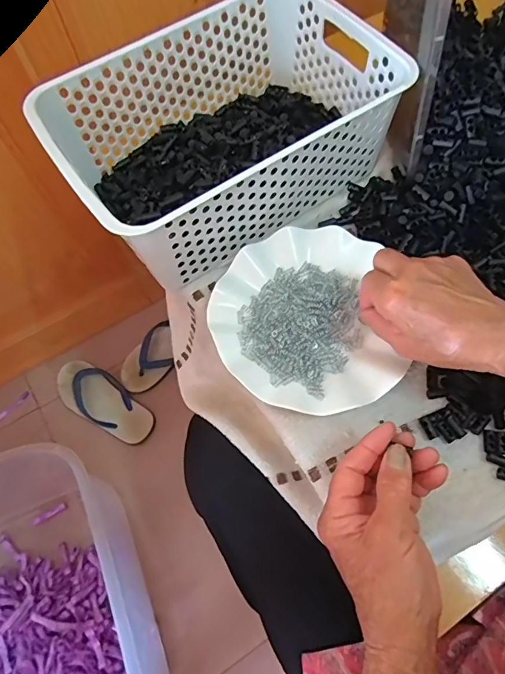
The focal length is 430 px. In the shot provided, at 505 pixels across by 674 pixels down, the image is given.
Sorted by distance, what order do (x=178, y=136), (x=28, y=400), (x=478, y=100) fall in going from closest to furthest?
1. (x=478, y=100)
2. (x=178, y=136)
3. (x=28, y=400)

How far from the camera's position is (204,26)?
44.5cm

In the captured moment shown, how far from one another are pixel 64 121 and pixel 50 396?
62.5 centimetres

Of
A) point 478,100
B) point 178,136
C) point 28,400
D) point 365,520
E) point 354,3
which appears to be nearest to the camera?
point 365,520

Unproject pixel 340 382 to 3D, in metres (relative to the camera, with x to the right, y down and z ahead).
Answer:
(0.077, 0.040, 0.377)

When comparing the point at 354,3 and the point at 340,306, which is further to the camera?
the point at 354,3

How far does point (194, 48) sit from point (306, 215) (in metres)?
0.20

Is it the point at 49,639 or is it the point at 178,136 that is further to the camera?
the point at 49,639

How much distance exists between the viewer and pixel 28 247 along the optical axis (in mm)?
718

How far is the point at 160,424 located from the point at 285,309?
0.57 meters

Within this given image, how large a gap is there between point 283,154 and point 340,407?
0.21 m

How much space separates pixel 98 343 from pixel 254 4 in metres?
0.69

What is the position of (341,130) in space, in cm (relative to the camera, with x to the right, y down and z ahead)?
(7.8, -17.9, 38.2)

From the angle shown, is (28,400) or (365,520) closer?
(365,520)

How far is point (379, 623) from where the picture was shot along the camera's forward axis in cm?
25.6

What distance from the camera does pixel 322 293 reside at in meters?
0.41

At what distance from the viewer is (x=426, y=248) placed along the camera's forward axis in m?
0.41

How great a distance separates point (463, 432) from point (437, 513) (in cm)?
7.0

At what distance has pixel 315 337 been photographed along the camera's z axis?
0.40m

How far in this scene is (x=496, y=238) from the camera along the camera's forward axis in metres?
0.42

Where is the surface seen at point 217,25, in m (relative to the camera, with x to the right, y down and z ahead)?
(-0.035, -0.315, 0.451)

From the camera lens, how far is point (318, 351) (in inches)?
15.38

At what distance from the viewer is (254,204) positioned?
0.39 m
